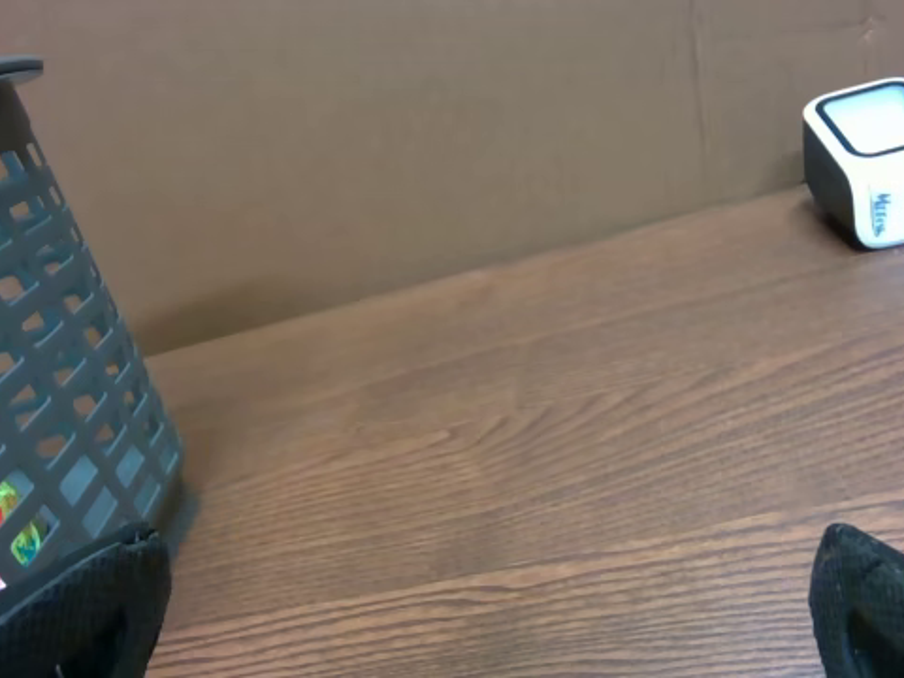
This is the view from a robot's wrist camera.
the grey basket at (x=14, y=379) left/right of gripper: left
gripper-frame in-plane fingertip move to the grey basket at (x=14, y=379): 21.1 cm to the left, 6.3 cm down
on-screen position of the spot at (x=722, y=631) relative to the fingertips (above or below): below
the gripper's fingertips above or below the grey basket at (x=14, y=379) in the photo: below
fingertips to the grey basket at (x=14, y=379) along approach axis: 16.6 cm
